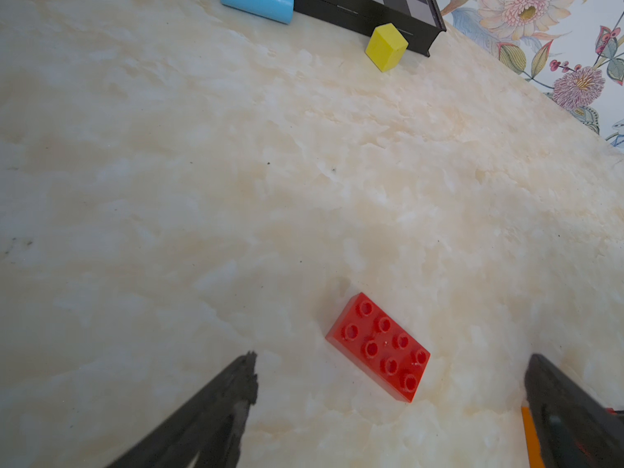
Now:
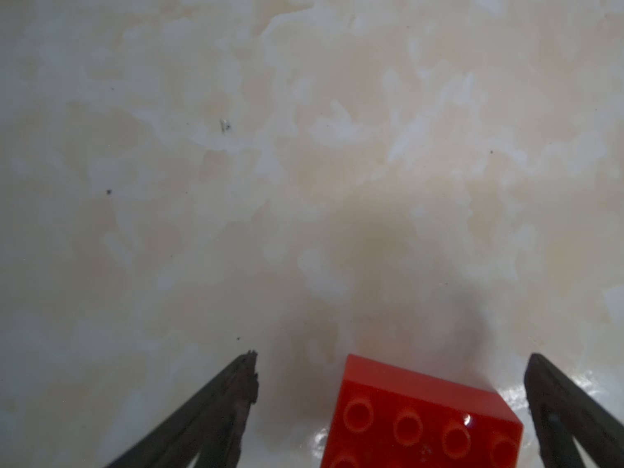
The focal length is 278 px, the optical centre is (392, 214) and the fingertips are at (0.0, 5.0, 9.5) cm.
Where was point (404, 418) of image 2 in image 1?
[384, 319]
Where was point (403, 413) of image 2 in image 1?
[385, 317]
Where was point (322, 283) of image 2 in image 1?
[351, 257]
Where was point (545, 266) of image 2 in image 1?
[449, 301]
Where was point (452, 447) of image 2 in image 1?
[401, 342]
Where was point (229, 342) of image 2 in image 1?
[295, 261]
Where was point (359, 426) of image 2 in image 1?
[365, 313]
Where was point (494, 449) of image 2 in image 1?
[417, 354]
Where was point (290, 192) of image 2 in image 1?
[351, 210]
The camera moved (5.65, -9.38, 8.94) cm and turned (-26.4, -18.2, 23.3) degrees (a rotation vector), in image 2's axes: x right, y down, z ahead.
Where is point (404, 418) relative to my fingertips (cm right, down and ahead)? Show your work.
Match in image 1: (384, 319)
Lens distortion: small
With the camera's turn undone = (384, 319) rotated by (26.4, 18.2, -23.3) degrees = (488, 167)
Disparity in y = 167 − 418 = -251 px
Pixels from centre = 167 − 214 = -47 px
Depth = (focal length × move down − pixels from centre × move ahead) / disparity = (278 × (-9.38) − (-47) × 8.94) / (-251) = (-2607.64 − (-420.18)) / (-251) = -2187.46 / (-251) = 8.7 cm
Right of the camera ≈ 0.4 cm
Down from the camera ≈ 6.0 cm
Offset = (right, down, depth) − fingertips = (0.4, 6.0, 8.7) − (0.0, 5.0, 9.5) = (0.4, 1.0, -0.8) cm
Between the fingers? yes
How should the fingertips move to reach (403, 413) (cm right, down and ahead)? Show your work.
Match in image 1: (385, 317)
Lens distortion: small
With the camera's turn undone = (385, 317) rotated by (26.4, 18.2, -23.3) degrees = (489, 165)
Disparity in y = 165 − 413 = -248 px
Pixels from centre = 165 − 214 = -49 px
Depth = (focal length × move down − pixels from centre × move ahead) / disparity = (278 × (-9.38) − (-49) × 8.94) / (-248) = (-2607.64 − (-438.06)) / (-248) = -2169.58 / (-248) = 8.7 cm
Right of the camera ≈ 0.4 cm
Down from the camera ≈ 5.9 cm
Offset = (right, down, depth) − fingertips = (0.4, 5.9, 8.7) − (0.0, 5.0, 9.5) = (0.4, 0.9, -0.8) cm
Between the fingers? yes
